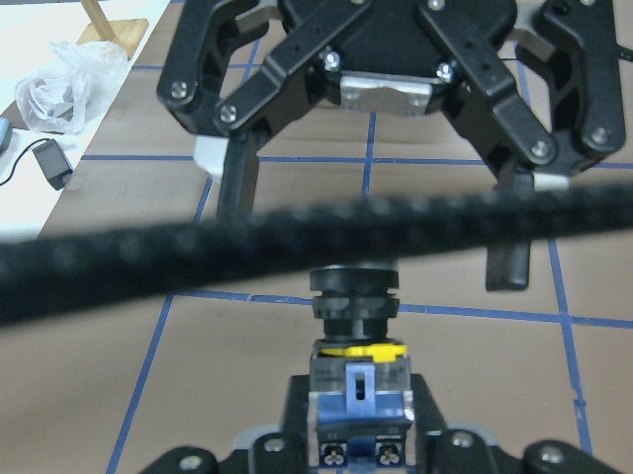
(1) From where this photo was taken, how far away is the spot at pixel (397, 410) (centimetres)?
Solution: 12.7 centimetres
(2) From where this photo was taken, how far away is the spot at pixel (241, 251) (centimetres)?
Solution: 11.4 centimetres
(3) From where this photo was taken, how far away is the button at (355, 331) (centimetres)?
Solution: 13.9 centimetres
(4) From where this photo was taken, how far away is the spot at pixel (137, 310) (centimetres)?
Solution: 58.7 centimetres
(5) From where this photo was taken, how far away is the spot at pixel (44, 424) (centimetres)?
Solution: 51.7 centimetres
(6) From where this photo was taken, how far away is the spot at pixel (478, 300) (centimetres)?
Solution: 54.3 centimetres
